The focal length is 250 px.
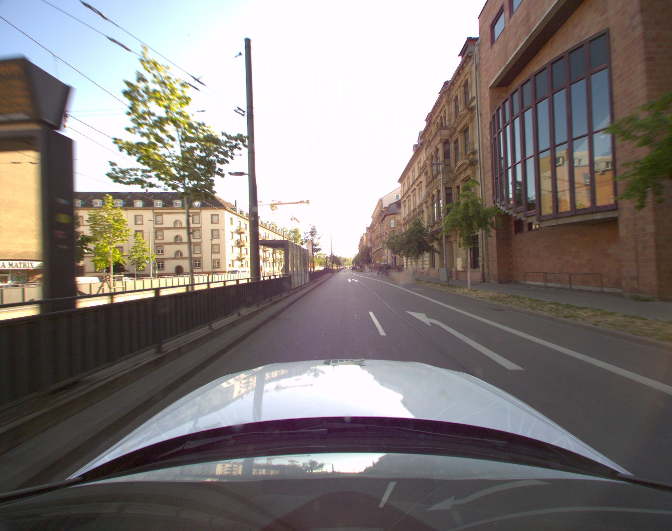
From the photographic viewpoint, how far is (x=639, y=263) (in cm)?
845

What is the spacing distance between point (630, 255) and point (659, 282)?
1.11 metres

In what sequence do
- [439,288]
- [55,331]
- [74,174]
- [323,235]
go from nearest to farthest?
[55,331], [74,174], [439,288], [323,235]

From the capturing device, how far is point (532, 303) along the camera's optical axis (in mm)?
9179

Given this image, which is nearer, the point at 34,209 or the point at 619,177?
the point at 619,177

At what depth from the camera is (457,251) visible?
71.4 ft

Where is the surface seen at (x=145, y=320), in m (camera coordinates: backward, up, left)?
(-3.51, -0.77, 2.72)

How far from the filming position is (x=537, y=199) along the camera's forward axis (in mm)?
11264

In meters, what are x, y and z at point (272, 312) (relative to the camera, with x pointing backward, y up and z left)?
(-7.99, -1.52, 2.16)

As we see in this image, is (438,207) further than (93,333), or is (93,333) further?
(438,207)

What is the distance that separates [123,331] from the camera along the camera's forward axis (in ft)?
10.5

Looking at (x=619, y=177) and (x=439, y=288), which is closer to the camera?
(x=619, y=177)

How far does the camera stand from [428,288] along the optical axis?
17.1m

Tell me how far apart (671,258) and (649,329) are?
5.04m

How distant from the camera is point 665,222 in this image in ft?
26.7

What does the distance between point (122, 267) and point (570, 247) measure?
6802 centimetres

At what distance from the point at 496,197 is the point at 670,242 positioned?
716cm

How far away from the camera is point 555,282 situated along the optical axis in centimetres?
1316

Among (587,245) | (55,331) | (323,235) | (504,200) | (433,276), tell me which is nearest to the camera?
(55,331)

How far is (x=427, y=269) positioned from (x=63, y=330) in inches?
1201

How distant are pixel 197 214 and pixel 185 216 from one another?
55306mm

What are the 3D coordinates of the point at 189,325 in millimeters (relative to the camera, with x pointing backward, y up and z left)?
(-4504, -1093, 2713)

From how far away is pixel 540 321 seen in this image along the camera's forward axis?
6.98 meters
